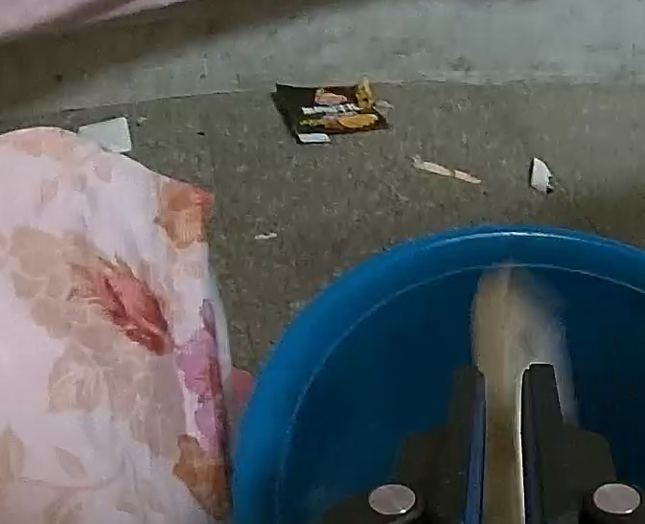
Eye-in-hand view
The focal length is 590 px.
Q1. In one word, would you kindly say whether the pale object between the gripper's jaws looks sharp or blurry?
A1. Blurry

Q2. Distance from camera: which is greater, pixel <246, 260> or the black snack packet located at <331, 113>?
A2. the black snack packet located at <331, 113>

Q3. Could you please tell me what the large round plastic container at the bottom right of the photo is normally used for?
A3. It is normally used for holding things, such as water, laundry or rubbish.

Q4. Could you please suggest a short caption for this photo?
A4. Gripper over a blue tub beside floral fabric and scattered litter

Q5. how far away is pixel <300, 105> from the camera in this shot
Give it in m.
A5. 1.118 m

